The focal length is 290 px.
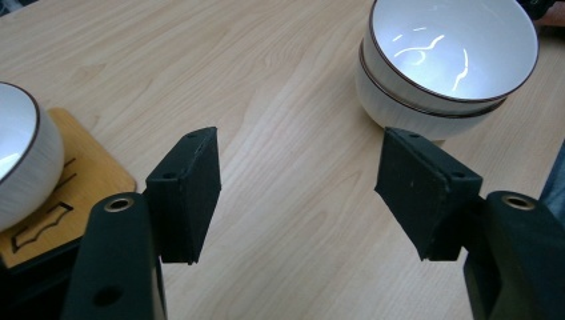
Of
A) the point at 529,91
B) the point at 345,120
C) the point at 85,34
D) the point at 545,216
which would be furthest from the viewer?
the point at 85,34

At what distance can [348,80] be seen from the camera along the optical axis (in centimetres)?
30.5

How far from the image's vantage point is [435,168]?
0.079 metres

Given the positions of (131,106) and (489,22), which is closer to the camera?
(489,22)

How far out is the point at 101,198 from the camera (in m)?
0.232

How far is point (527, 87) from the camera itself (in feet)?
0.988

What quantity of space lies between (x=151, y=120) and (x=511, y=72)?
29.3cm

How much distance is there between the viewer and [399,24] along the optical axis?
0.660ft

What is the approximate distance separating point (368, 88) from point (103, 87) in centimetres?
26.8

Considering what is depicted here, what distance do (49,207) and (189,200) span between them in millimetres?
219

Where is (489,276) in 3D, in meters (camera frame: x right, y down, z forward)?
(0.049, 0.028, 0.067)

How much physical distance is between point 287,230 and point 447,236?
153 mm

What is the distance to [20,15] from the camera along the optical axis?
1.222 feet

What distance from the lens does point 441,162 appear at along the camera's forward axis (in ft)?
0.265

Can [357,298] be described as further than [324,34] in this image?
No

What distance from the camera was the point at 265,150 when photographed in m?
0.260

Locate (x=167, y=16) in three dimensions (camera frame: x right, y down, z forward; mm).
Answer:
(-146, -183, 368)

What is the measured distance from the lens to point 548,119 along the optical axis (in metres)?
0.278

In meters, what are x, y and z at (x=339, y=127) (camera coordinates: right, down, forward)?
(0.055, -0.030, 0.273)

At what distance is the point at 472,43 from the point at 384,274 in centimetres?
17.3

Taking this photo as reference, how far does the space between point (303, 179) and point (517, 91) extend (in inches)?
9.85

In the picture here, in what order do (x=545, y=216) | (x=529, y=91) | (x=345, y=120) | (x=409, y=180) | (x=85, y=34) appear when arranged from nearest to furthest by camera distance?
1. (x=545, y=216)
2. (x=409, y=180)
3. (x=345, y=120)
4. (x=529, y=91)
5. (x=85, y=34)
